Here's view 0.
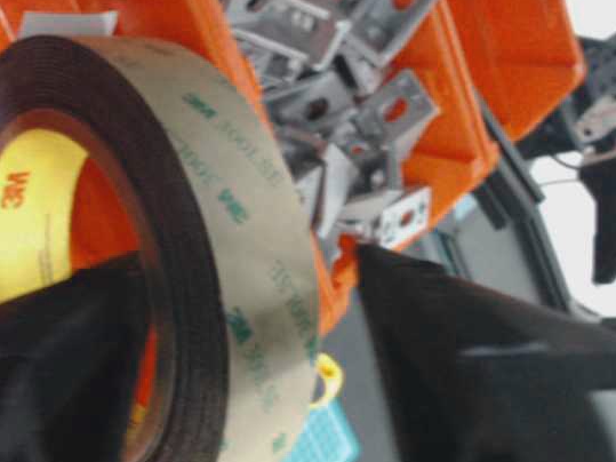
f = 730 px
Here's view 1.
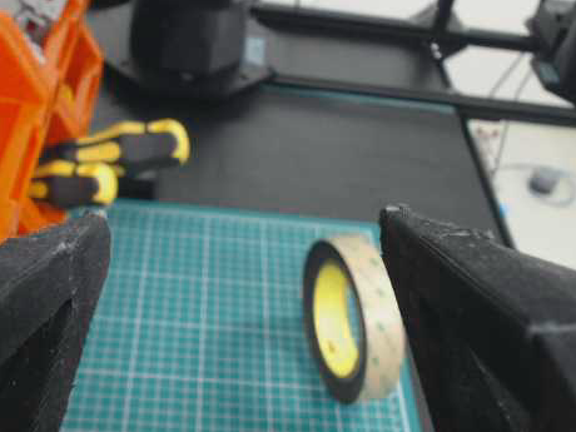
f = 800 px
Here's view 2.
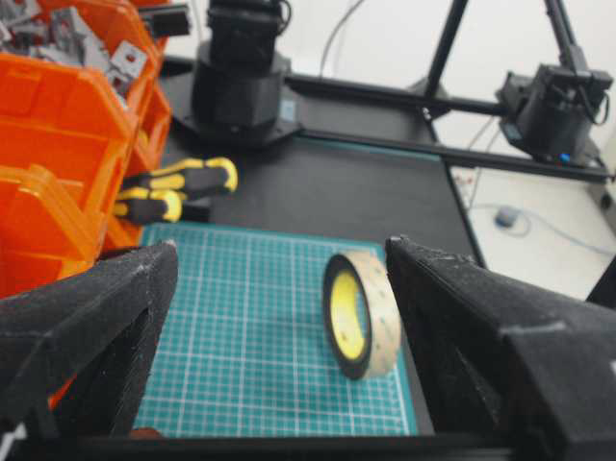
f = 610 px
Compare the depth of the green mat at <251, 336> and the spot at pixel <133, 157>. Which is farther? the green mat at <251, 336>
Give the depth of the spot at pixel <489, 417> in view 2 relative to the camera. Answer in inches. 4.8 inches
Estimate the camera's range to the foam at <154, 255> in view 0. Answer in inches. 5.4 inches
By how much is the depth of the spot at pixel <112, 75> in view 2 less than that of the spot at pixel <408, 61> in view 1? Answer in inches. 22.9 inches
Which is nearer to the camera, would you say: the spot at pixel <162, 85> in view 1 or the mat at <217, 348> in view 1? the mat at <217, 348> in view 1
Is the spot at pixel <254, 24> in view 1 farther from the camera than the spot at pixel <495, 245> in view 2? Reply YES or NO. NO
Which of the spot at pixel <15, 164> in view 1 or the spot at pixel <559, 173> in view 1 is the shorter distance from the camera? the spot at pixel <15, 164> in view 1
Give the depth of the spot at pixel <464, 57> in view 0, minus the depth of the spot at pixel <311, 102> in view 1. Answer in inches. -20.1 inches
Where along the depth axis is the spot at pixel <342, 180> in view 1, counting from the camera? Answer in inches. 31.1 inches
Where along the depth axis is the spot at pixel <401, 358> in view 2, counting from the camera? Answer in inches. 23.9 inches
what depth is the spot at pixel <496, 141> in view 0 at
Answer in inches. 13.0 inches
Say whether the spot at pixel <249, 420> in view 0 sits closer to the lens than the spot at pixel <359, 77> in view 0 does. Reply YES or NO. YES
